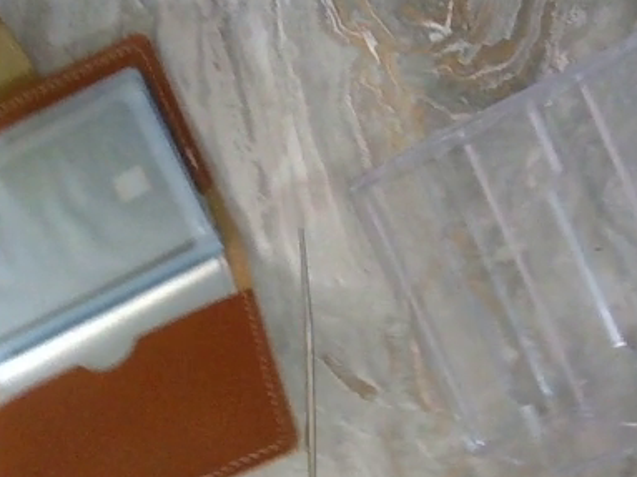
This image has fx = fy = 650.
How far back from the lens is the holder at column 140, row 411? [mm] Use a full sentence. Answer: The holder at column 140, row 411 appears at a camera distance of 192 millimeters.
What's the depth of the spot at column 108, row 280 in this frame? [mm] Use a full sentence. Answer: The camera sees the spot at column 108, row 280 at a depth of 213 millimeters.
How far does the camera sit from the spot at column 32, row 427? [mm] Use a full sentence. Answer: The camera sees the spot at column 32, row 427 at a depth of 203 millimeters.
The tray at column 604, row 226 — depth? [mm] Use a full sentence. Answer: The distance from the camera to the tray at column 604, row 226 is 224 millimeters.
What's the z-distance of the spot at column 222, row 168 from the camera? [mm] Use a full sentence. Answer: The spot at column 222, row 168 sits 228 millimeters from the camera.
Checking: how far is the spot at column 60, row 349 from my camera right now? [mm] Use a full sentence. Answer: Relative to the camera, the spot at column 60, row 349 sits at a depth of 215 millimeters.
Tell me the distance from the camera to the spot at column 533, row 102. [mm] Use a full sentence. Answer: Along the camera's viewing axis, the spot at column 533, row 102 is 225 millimeters out.
